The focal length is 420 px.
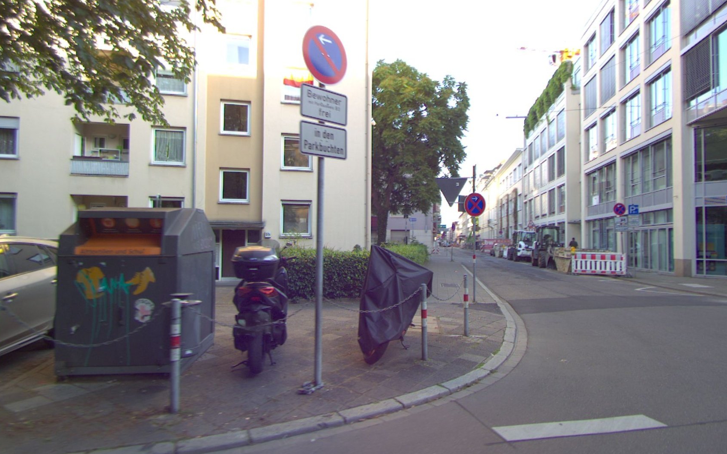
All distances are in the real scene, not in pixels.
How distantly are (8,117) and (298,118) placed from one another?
17597mm

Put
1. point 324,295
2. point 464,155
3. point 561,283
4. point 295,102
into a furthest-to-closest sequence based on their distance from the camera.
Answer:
point 464,155 > point 561,283 > point 324,295 > point 295,102

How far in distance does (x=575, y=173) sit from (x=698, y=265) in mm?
18370

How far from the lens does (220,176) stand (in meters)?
17.8

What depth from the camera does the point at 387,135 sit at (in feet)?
99.7

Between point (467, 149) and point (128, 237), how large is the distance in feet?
94.3

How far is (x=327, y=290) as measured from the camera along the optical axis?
10.1 m

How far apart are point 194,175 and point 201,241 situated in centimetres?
1287

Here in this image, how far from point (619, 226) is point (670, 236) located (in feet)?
6.79

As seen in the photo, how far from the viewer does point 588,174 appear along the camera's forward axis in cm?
3161

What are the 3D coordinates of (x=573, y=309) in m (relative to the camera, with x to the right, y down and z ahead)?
(4.60, 1.72, 9.26)

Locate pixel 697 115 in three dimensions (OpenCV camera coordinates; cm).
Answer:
(1447, -464, 1838)

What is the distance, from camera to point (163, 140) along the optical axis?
17129 millimetres

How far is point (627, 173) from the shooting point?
81.1 ft

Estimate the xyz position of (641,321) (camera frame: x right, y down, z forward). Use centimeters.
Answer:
(511, 168, 781)

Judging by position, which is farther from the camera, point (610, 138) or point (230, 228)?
point (610, 138)

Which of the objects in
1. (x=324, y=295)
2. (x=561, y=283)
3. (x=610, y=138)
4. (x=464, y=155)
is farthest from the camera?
(x=464, y=155)

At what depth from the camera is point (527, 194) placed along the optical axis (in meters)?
50.7

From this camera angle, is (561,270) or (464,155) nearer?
(561,270)

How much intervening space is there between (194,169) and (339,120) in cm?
1439

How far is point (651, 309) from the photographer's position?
903 cm

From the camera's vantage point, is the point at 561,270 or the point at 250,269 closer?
the point at 250,269

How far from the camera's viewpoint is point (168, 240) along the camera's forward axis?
4425 millimetres
